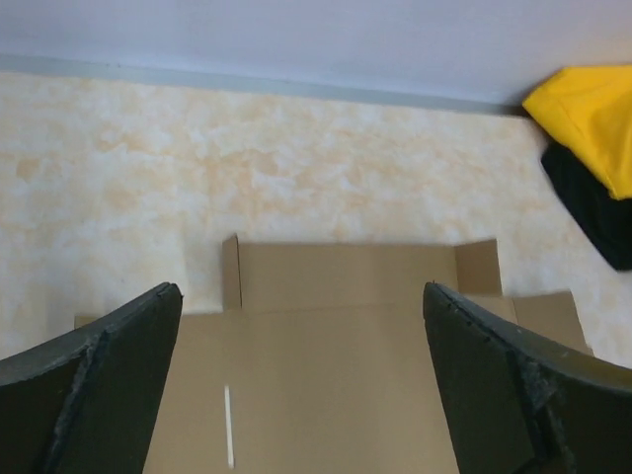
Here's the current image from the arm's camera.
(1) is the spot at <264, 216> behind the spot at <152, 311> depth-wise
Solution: Yes.
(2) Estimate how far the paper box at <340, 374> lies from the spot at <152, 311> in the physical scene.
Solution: 29.0 cm.
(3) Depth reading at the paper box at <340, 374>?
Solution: 38.4 cm.
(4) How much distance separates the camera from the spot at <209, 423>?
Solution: 32.8 cm.
